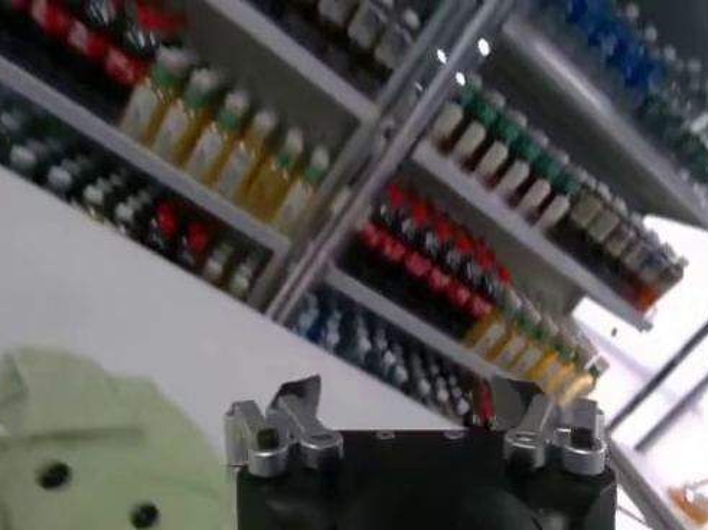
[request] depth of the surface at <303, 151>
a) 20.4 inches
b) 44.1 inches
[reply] b) 44.1 inches
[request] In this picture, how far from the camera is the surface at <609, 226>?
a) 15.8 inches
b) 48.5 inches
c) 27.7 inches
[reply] b) 48.5 inches
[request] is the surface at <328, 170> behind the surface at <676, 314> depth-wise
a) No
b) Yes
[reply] a) No
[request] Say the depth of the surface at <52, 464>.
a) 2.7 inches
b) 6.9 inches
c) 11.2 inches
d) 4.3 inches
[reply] c) 11.2 inches
